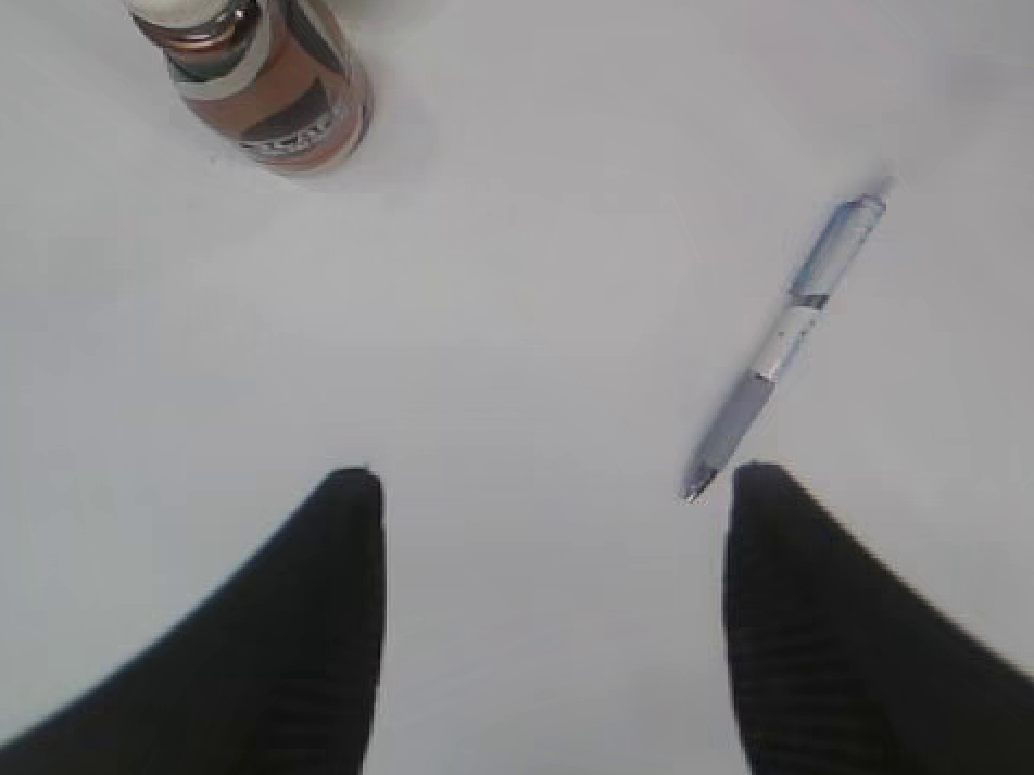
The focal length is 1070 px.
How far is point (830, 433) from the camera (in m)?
0.418
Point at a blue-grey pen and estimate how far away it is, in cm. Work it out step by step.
Pixel: (854, 220)
Opposite edges: (685, 498), (870, 194)
Span in the image = √((870 − 685)² + (498 − 194)²) = 356 px
True span ≈ 13.9 cm
Depth = focal length × true span / span in the image = 1070 × 13.9 / 356 = 41.8 cm
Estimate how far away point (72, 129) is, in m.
0.433
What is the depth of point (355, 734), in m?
0.105
